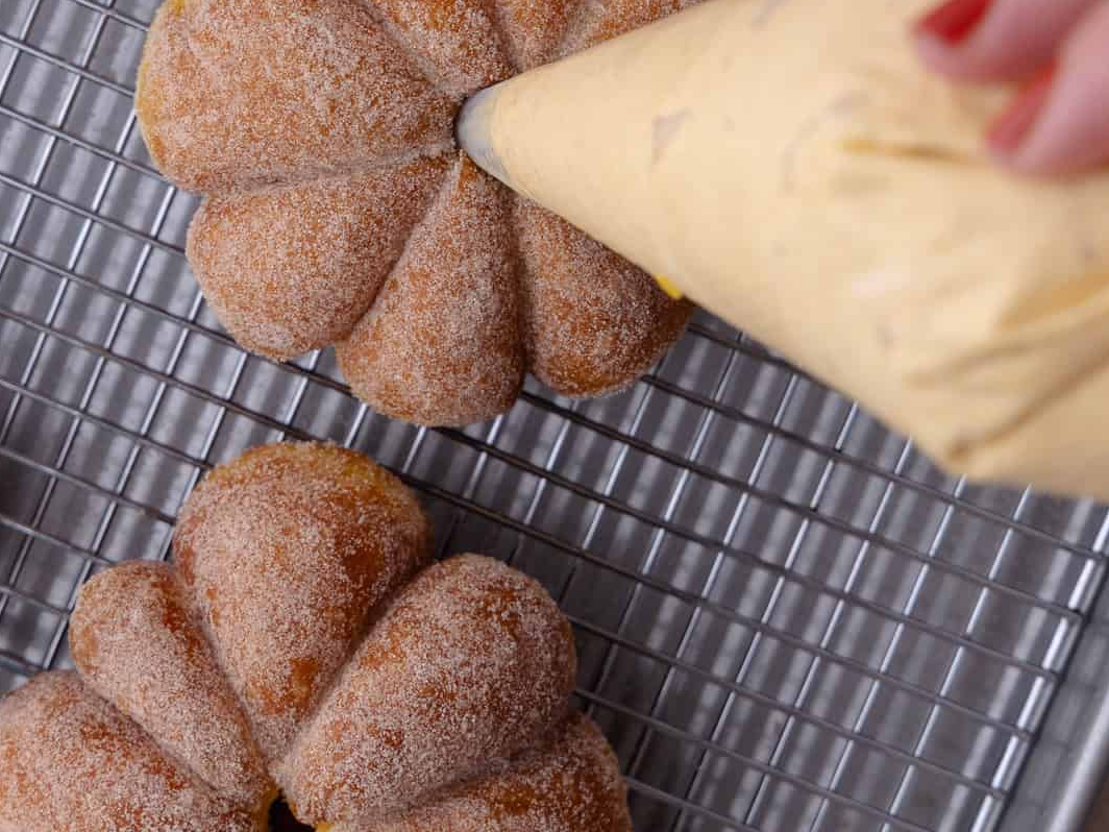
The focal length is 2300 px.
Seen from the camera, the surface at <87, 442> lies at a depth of 37.7 cm.
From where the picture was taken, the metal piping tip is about 31.4 cm away.
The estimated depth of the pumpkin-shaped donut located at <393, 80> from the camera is 32.3 cm.
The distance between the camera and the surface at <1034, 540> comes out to 38.3 cm.
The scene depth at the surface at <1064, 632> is 38.1 cm.
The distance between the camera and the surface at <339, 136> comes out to 32.3 cm.
